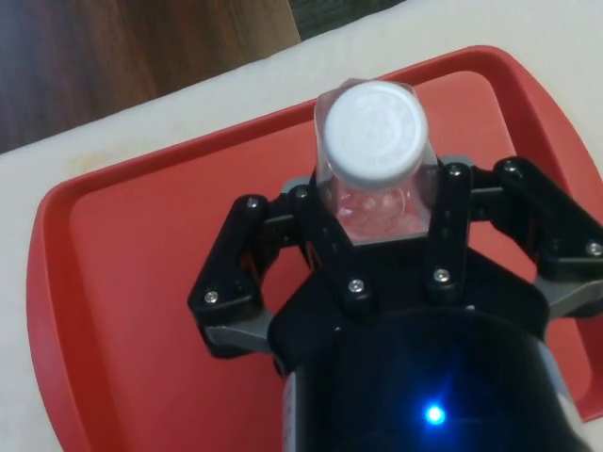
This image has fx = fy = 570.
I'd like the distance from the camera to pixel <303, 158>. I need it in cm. 41.1 cm.
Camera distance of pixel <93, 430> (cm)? 39.3 cm, roughly.
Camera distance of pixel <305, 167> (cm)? Estimated at 41.0 cm.
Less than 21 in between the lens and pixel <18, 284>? yes
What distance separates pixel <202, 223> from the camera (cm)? Looks like 41.5 cm.
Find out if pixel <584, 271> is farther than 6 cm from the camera yes
